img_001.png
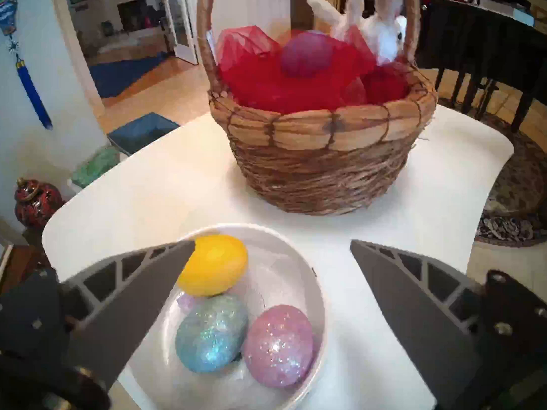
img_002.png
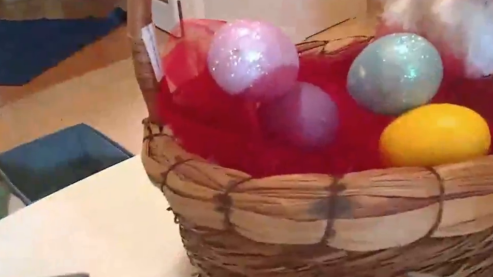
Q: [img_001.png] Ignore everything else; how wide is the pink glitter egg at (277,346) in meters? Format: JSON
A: {"result_m": 0.040}
